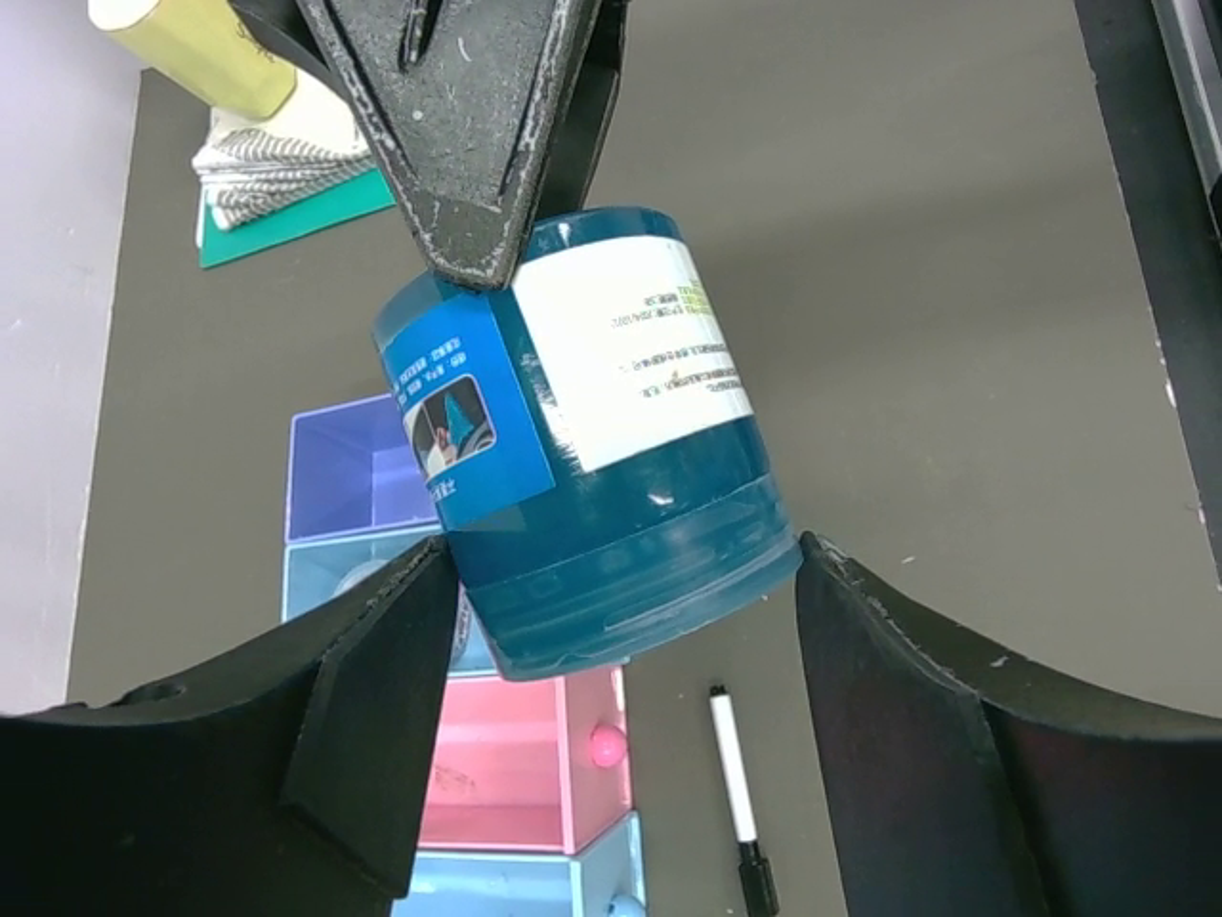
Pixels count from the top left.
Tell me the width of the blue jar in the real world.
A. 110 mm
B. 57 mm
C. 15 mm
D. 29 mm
B
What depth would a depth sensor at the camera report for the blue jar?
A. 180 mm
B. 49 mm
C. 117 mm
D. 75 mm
C
